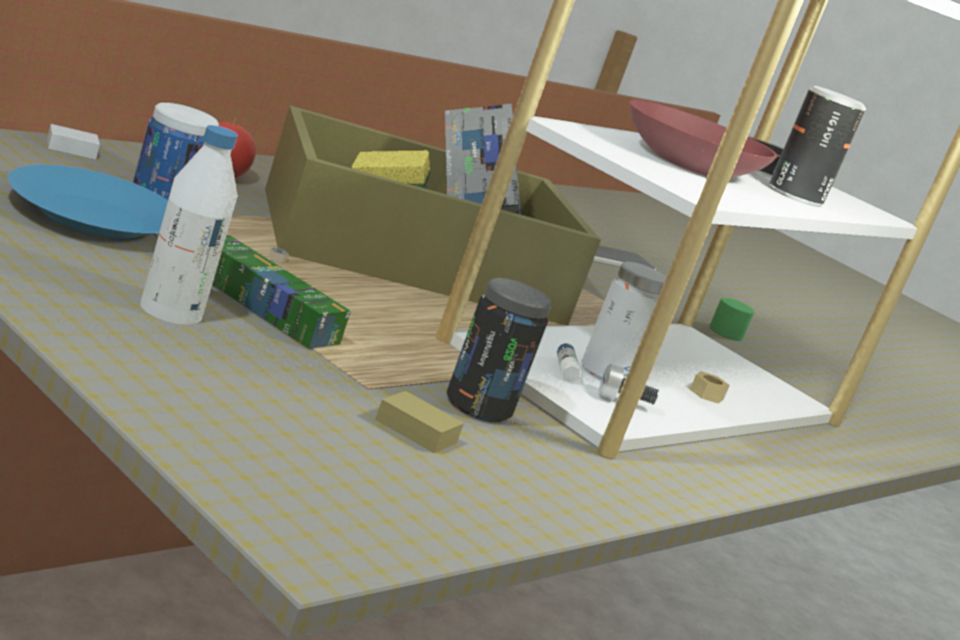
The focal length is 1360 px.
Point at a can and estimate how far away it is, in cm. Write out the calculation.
Pixel: (816, 146)
Edge pixels: (794, 200), (838, 94)
Size in pixels = √((838 - 794)² + (200 - 94)²) = 115 px
Real size ≈ 12.4 cm
Distance = focal length × real size / size in pixels = 1360 × 12.4 / 115 = 146.6 cm
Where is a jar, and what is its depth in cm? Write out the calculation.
Pixel: (499, 350)
Edge pixels: (475, 417), (523, 283)
Size in pixels = √((523 - 475)² + (417 - 283)²) = 142 px
Real size ≈ 14.0 cm
Distance = focal length × real size / size in pixels = 1360 × 14.0 / 142 = 134.1 cm
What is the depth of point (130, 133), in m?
1.94
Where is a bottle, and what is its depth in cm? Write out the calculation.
Pixel: (193, 232)
Edge pixels: (167, 321), (223, 127)
Size in pixels = √((223 - 167)² + (321 - 127)²) = 202 px
Real size ≈ 19.6 cm
Distance = focal length × real size / size in pixels = 1360 × 19.6 / 202 = 132.0 cm
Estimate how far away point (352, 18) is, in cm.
405.5
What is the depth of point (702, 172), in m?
1.46
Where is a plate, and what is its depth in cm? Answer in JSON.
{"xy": [90, 200], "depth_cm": 154.6}
